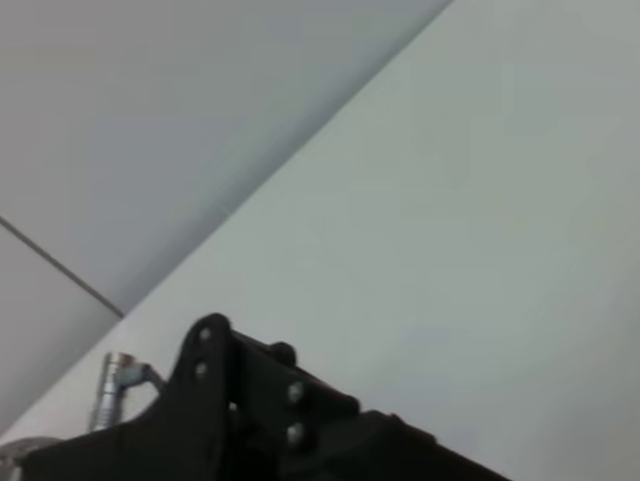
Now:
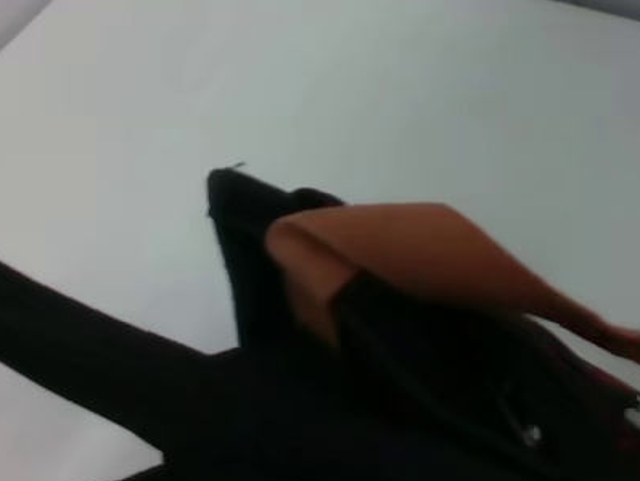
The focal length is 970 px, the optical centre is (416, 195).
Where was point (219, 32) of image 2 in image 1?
[574, 88]
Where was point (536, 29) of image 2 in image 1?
out of view
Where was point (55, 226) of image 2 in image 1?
[397, 284]
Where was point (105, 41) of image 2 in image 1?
[454, 93]
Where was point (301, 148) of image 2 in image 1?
out of view
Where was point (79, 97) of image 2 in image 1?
[426, 150]
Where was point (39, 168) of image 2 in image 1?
[384, 221]
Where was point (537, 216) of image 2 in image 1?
out of view
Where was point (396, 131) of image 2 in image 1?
out of view
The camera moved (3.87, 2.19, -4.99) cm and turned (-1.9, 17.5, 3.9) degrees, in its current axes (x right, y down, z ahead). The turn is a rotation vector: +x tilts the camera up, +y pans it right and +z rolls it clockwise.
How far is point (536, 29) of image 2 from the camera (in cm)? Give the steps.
In image 1: out of view, so can't triangulate
Estimated depth: about 55.3 cm
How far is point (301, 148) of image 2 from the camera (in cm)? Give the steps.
In image 1: out of view, so can't triangulate
Estimated depth: about 56.0 cm
